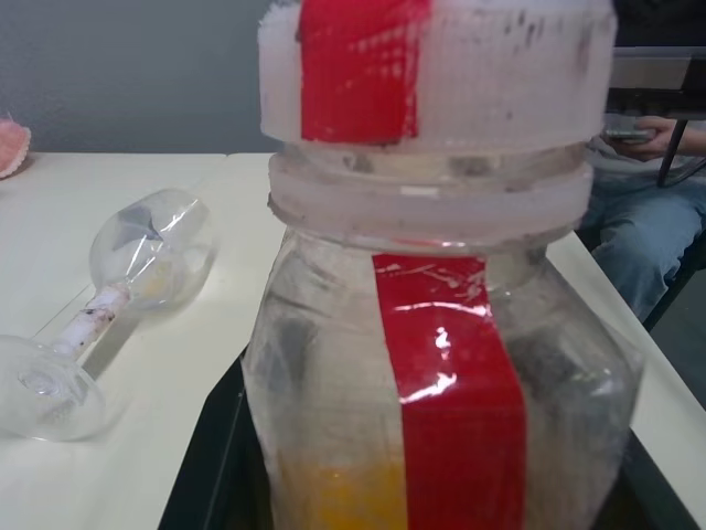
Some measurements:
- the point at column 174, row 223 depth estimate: 12.1 inches
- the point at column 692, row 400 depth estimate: 9.4 inches
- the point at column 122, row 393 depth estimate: 9.4 inches
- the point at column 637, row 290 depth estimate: 33.2 inches
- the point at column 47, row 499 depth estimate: 7.4 inches
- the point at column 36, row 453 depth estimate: 8.2 inches
